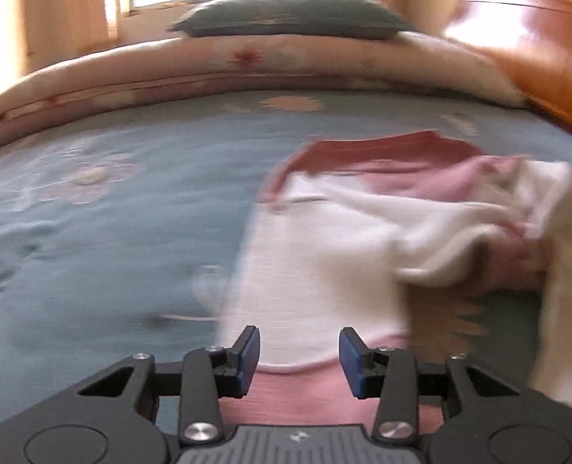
Question: Which of these two is further from the camera: the spot at (117, 247), the grey-blue pillow at (293, 17)?
Answer: the grey-blue pillow at (293, 17)

Question: Which of these two is further from the camera: the spot at (392, 338), the spot at (316, 232)?
Answer: the spot at (316, 232)

Question: Which of these two is further from the camera: the spot at (566, 276), the spot at (141, 57)?
Answer: the spot at (141, 57)

Question: I'm wondering how far the spot at (566, 276) is from the grey-blue pillow at (293, 17). Use cm. No need to be exact.
Answer: approximately 91 centimetres

Question: Is the separation between the spot at (70, 303) and the camera under 60 centimetres?
Answer: yes

Question: How far does the camera sit from the spot at (533, 268) (cm)? No need to be exact.
Answer: approximately 23 centimetres

Question: Tell me how far it is between the spot at (117, 247) and the spot at (392, 338). Use cm. No need to be exact.
Answer: approximately 28 centimetres

